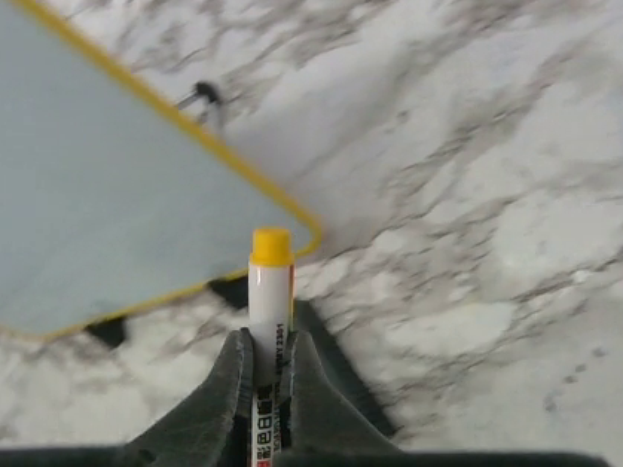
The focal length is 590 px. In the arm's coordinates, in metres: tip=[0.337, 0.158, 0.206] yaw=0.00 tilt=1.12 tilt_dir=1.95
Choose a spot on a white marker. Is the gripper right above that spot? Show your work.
White marker: pixel (268, 298)
Spot straight below the gripper: (518, 338)
Gap right in the image ~ 0.003 m
Gap up in the image ~ 0.012 m
Image right, in the arm's axes = (cos(yaw), sin(yaw)) = (cos(0.00), sin(0.00)) = (1.000, 0.000)
Image up, in the arm's axes = (-sin(yaw), cos(yaw)) = (0.000, 1.000)
Move = gap right * image right + gap up * image up = 0.003 * (1.000, 0.000) + 0.012 * (0.000, 1.000) = (0.003, 0.012) m
Goal = tip + move = (0.337, 0.158) + (0.003, 0.012) = (0.340, 0.170) m
Distance to move = sqrt(0.003**2 + 0.012**2) = 0.012 m
Lined up (within 0.02 m)? 0.012 < 0.02, so yes
